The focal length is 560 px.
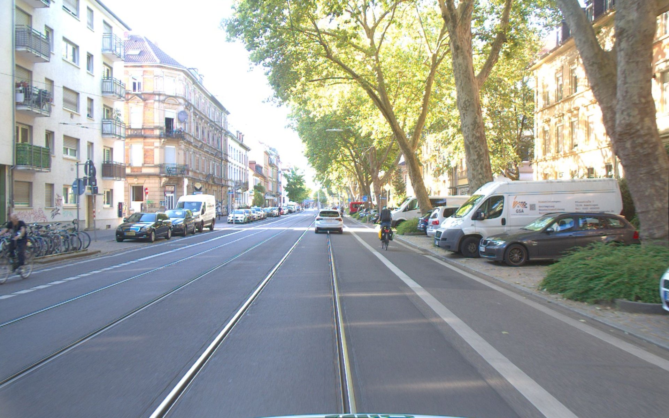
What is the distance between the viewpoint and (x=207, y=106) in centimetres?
7159

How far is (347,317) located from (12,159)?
24499 millimetres

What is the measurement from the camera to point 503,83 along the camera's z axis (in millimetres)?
44509

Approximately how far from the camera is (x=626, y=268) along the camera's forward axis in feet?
30.6

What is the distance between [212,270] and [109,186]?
2805 cm

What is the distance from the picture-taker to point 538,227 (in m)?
16.1

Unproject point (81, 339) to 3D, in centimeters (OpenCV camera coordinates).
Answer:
(-312, 153, 678)

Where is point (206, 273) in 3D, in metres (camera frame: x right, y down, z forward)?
(-3.21, 1.57, 13.55)

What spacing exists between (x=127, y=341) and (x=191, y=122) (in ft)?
193

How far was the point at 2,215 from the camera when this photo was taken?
26300 mm

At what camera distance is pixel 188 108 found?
60.6m

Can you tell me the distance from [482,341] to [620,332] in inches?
83.3

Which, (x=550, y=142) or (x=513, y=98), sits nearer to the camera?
(x=550, y=142)

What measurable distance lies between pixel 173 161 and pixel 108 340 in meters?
53.6

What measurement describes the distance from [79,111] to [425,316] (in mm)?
32161

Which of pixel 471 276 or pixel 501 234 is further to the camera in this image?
pixel 501 234

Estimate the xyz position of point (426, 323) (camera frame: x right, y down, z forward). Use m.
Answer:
(1.17, 1.53, 7.63)

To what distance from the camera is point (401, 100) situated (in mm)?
39138

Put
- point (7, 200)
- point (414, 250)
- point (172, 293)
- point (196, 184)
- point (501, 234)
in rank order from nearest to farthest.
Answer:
1. point (172, 293)
2. point (501, 234)
3. point (414, 250)
4. point (7, 200)
5. point (196, 184)

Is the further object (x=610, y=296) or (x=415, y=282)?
(x=415, y=282)

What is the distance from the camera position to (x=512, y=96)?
1910 inches

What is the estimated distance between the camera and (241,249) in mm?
21443

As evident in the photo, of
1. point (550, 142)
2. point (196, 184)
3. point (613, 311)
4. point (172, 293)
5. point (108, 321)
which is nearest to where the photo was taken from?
point (108, 321)
